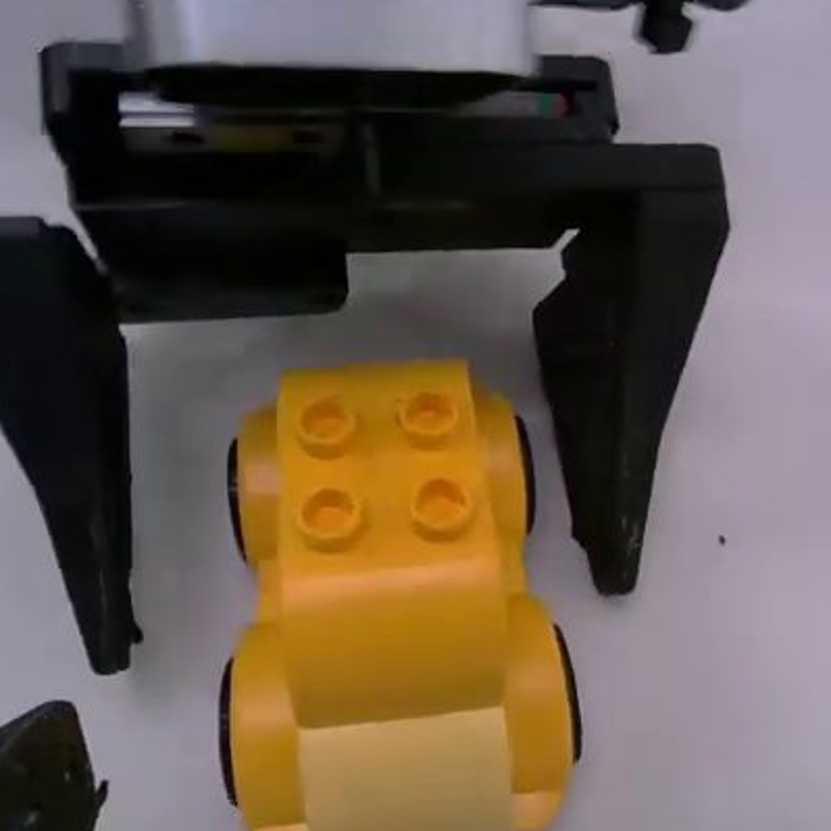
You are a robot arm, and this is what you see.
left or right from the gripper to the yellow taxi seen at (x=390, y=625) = left
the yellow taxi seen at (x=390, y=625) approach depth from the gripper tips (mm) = 24
